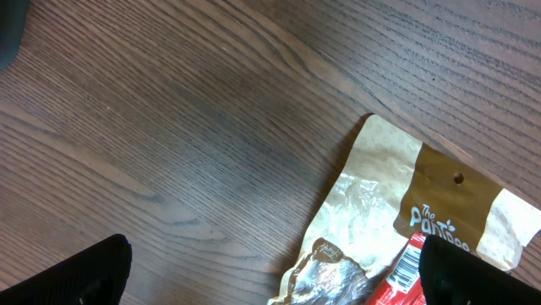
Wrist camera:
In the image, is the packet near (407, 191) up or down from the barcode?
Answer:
up
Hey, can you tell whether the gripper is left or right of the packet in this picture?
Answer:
left
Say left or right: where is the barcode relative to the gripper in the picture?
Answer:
right
